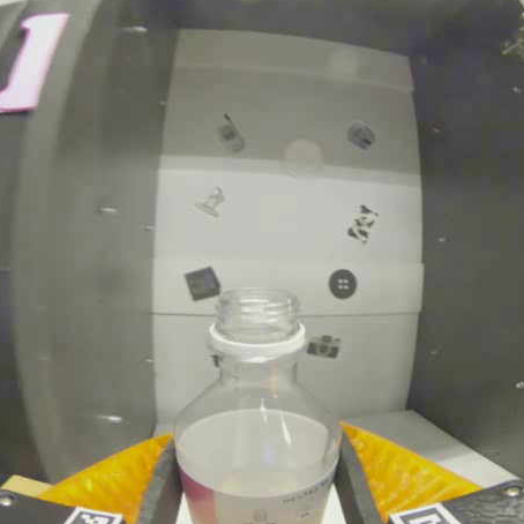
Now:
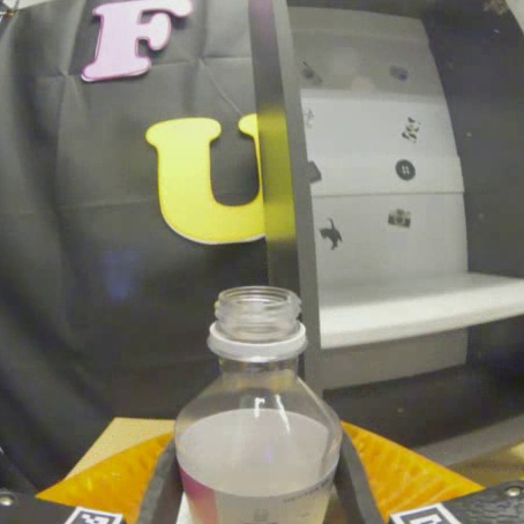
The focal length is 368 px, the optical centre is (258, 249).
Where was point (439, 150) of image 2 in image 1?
[396, 255]
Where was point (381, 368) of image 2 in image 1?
hidden
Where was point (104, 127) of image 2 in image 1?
[4, 171]
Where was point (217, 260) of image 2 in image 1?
hidden
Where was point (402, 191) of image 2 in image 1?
[333, 312]
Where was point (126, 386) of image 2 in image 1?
[16, 448]
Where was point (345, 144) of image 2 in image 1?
[262, 245]
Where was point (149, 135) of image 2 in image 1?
hidden
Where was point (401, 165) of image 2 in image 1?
[338, 277]
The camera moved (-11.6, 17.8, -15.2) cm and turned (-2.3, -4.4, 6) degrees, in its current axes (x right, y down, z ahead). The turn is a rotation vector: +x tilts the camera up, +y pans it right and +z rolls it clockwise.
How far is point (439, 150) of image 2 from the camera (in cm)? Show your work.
Match in image 1: (396, 255)
Lens distortion: too large to triangulate
Depth by eye ≈ 61.3 cm
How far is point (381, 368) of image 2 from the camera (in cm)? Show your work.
Match in image 1: hidden, so can't triangulate
Depth by eye ≈ 60.6 cm
